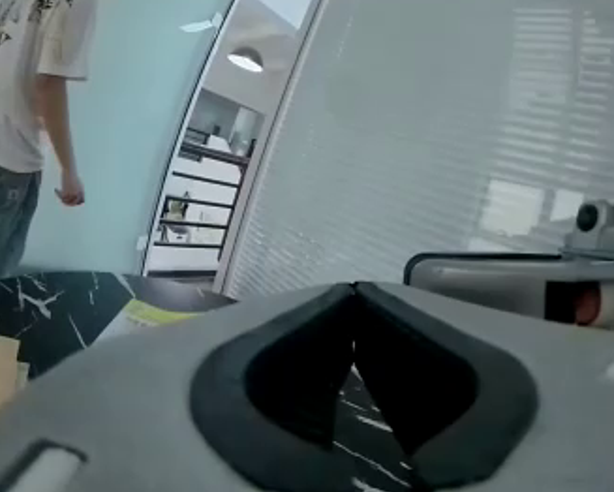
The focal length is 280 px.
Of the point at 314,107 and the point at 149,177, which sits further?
the point at 149,177

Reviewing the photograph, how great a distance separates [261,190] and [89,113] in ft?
3.514

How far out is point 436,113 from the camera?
523 millimetres

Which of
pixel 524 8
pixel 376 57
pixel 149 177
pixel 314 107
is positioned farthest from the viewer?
pixel 149 177

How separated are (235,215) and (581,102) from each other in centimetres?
99.2

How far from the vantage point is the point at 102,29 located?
985 millimetres

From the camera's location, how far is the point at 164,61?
1270 millimetres

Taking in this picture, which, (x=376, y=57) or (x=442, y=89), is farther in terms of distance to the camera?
(x=376, y=57)

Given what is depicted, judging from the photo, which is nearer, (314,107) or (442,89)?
(442,89)

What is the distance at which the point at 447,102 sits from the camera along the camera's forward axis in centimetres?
50.4

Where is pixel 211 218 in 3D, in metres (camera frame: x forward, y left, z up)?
(2.257, 0.758, 0.191)

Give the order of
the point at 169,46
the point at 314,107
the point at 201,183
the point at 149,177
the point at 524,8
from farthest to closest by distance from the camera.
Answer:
the point at 201,183, the point at 149,177, the point at 169,46, the point at 314,107, the point at 524,8

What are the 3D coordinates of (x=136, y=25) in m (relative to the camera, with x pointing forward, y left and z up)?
(1.073, 0.945, 1.032)

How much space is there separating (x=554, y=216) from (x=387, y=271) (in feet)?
1.158

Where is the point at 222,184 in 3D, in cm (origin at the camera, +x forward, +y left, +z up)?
(222.8, 68.1, 45.9)

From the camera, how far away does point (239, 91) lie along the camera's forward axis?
9.693 ft

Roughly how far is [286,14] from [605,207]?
7.615ft

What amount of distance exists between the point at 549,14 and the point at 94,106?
1.817 m

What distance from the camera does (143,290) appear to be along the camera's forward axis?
0.667 meters

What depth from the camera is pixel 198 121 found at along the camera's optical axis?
272.9 centimetres

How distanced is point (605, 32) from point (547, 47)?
0.131 meters

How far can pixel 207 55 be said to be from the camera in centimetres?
140.6

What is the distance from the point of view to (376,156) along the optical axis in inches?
24.90
